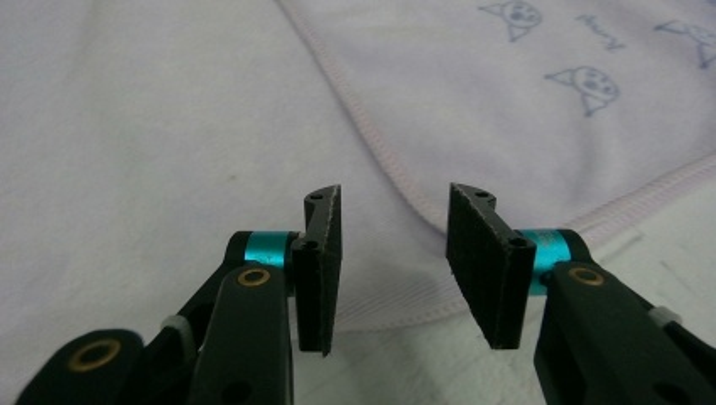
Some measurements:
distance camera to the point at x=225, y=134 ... 16.3 cm
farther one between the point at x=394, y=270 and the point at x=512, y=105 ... the point at x=512, y=105
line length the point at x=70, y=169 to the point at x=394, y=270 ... 14.7 cm
